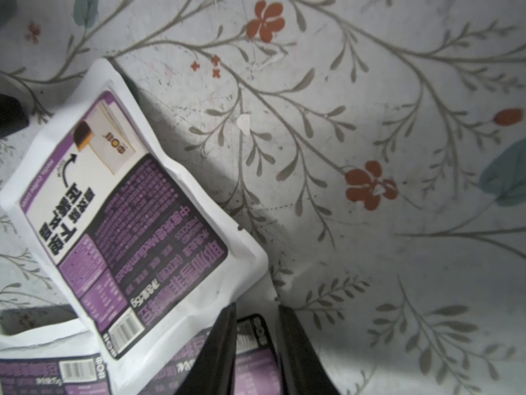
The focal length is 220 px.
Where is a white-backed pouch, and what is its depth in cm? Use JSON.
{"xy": [148, 258], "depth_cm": 9.6}
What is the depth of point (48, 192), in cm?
10.8
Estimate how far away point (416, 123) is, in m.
0.09
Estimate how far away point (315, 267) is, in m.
0.10
